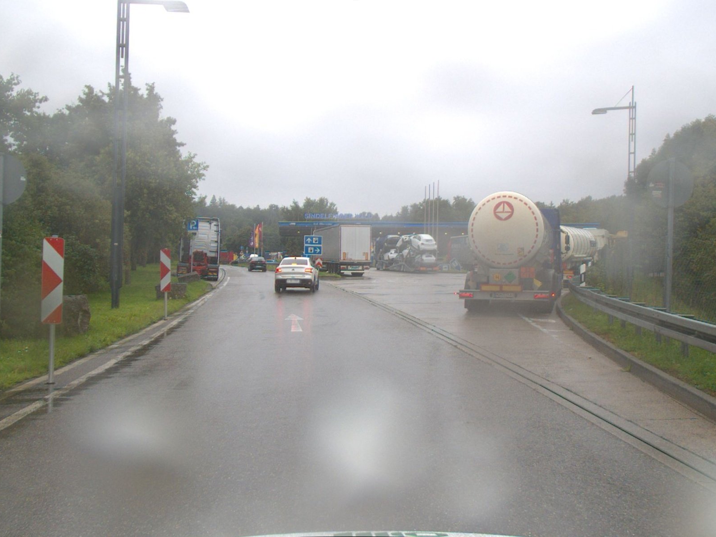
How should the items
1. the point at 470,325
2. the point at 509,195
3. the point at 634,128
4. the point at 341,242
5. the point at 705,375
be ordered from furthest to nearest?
1. the point at 341,242
2. the point at 634,128
3. the point at 509,195
4. the point at 470,325
5. the point at 705,375

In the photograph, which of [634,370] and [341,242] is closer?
[634,370]

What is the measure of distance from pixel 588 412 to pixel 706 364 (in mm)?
2472

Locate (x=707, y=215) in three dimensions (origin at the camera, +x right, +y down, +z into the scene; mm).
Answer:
(21879, -3197, 45354)

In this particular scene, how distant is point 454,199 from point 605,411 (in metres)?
13.1

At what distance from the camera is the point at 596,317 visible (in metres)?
16.3

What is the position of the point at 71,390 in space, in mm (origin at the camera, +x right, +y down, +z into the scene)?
(-3458, 1405, 8704)

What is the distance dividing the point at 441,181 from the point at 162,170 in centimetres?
1477

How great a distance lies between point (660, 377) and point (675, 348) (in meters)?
1.77

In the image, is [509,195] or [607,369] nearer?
[607,369]

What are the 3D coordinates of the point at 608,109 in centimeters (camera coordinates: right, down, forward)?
(1194, -724, 3453)

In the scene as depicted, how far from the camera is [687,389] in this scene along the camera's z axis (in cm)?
801

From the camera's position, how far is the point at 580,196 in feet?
62.6

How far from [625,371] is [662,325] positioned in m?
0.90

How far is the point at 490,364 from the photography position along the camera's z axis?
34.7 ft

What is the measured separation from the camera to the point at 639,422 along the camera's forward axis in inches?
274

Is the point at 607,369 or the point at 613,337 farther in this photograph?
the point at 613,337

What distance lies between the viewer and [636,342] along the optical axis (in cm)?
1139

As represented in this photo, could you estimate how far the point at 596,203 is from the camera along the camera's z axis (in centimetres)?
1829

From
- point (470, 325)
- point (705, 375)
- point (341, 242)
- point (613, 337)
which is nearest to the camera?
point (705, 375)

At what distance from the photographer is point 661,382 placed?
8.77 metres

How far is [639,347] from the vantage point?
11.0 meters

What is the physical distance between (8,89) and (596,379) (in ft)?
36.5
